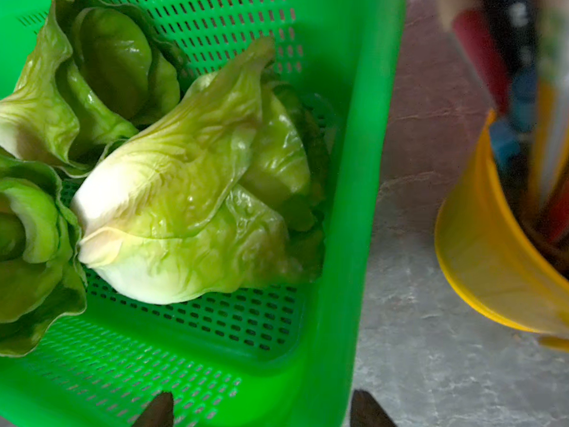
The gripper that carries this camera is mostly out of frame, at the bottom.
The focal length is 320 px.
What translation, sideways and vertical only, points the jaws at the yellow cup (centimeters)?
Right 8.4 cm, then up 2.7 cm.

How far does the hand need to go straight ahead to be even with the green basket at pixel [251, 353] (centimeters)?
9.7 cm.

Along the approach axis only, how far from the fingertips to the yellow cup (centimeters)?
3.3 cm.

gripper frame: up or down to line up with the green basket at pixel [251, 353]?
Down.

